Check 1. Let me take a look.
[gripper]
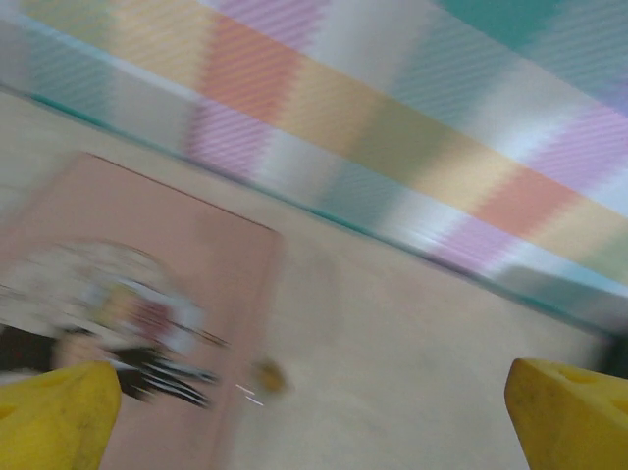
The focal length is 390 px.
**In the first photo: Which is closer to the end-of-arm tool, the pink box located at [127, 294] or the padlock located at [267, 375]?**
the pink box

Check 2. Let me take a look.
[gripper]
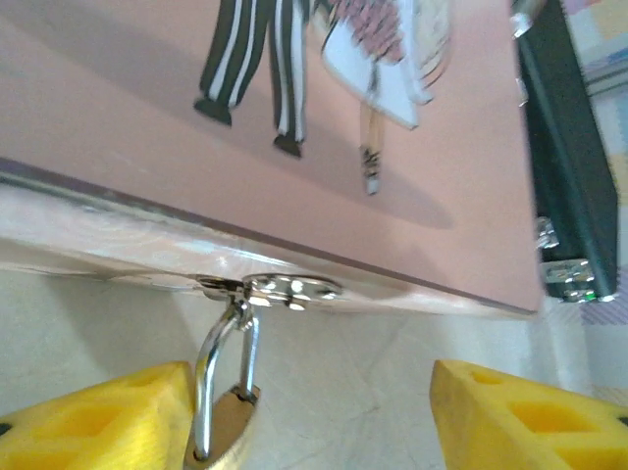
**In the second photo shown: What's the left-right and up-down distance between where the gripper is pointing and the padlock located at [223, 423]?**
0.025 m left and 0.025 m down

